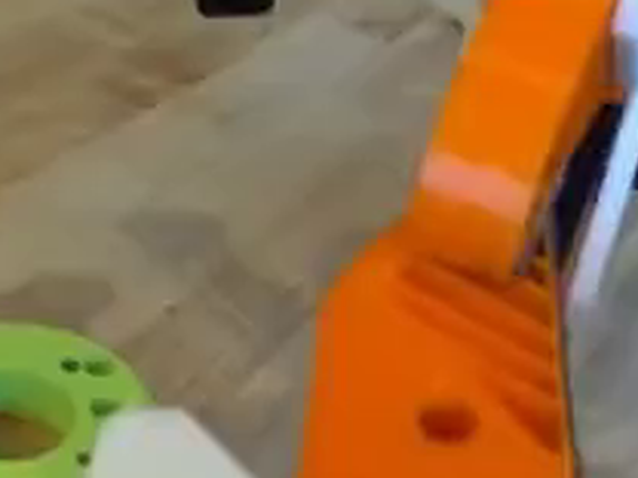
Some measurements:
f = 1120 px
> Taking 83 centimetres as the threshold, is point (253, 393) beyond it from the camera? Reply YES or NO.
NO
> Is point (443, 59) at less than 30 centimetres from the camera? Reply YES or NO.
NO
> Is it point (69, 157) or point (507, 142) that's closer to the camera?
point (507, 142)
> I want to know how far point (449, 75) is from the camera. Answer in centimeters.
65.3 centimetres
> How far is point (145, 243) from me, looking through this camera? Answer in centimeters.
45.9 centimetres
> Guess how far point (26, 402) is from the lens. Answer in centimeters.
36.4 centimetres
